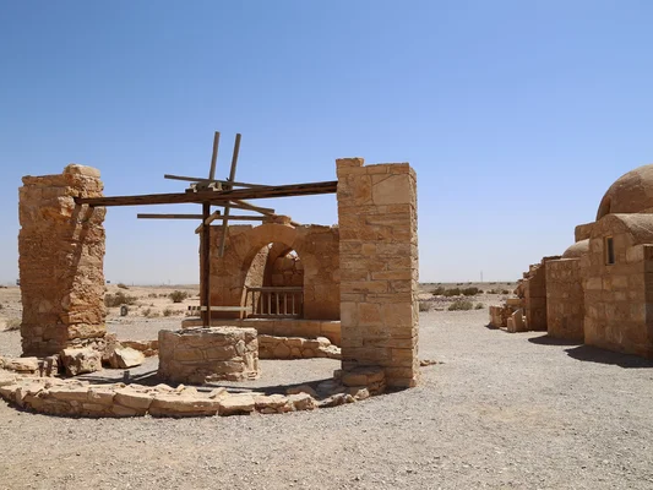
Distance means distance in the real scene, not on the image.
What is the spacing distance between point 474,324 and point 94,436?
1348 cm

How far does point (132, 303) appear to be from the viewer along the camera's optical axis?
2954cm

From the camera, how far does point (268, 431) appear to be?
5.02 metres

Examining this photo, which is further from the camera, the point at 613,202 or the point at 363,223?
the point at 613,202

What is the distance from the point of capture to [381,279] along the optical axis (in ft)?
22.5

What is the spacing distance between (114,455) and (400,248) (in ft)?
13.2

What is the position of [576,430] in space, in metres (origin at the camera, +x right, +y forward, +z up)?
(2.24, 4.76, -1.67)

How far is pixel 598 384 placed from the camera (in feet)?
22.2

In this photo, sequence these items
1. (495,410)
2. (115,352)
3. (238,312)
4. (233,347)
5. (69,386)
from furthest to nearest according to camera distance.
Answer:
(238,312) > (115,352) > (233,347) > (69,386) > (495,410)

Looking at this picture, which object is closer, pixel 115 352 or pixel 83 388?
pixel 83 388

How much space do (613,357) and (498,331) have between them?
5.50 meters

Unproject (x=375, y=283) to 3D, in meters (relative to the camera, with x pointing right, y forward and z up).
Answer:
(0.64, 6.87, -0.50)

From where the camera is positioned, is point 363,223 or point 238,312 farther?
point 238,312

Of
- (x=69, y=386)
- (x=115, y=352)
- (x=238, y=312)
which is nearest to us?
(x=69, y=386)

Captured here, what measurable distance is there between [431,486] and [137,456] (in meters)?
2.44

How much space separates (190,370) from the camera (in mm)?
7471

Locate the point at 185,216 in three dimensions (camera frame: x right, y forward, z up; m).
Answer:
(-2.26, 8.40, 0.46)

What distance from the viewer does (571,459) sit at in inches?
160

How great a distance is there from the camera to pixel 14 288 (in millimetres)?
45680

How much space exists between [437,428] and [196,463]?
7.27ft

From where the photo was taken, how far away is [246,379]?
25.3ft

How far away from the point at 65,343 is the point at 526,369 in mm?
7301

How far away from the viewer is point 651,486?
3565 millimetres
